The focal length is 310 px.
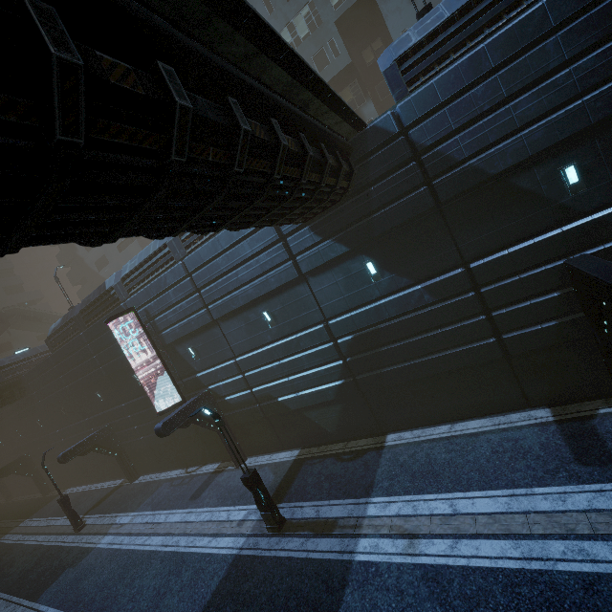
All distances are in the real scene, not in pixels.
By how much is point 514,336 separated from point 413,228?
17.2ft

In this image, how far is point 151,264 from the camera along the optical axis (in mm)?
18047

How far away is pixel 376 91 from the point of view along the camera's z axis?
2661 cm

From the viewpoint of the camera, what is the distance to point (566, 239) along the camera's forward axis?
9.48m

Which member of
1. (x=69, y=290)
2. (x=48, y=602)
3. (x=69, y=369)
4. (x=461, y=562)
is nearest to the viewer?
(x=461, y=562)

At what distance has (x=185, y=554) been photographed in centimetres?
1299

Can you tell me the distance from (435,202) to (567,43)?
497cm

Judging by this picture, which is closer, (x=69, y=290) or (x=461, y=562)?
(x=461, y=562)

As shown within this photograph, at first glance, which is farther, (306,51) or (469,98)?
(306,51)

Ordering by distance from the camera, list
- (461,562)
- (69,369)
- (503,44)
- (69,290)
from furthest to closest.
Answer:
(69,290) > (69,369) > (503,44) > (461,562)

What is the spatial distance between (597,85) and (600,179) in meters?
2.47

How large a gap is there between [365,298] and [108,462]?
2742 cm

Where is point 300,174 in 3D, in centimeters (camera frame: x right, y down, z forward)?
(-13, -317, 739)

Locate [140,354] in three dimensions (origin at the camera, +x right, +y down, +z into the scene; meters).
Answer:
(-10.79, 3.14, 19.91)

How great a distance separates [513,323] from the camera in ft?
35.1

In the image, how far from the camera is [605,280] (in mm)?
7039

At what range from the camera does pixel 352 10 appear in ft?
73.3

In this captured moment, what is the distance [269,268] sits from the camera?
14117mm

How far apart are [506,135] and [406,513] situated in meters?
12.2

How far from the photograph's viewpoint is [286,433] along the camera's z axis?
16891 mm

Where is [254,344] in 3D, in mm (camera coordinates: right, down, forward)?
(-2678, 2027, 16016)

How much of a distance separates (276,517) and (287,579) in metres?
2.21

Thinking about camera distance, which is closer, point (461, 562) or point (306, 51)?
point (461, 562)
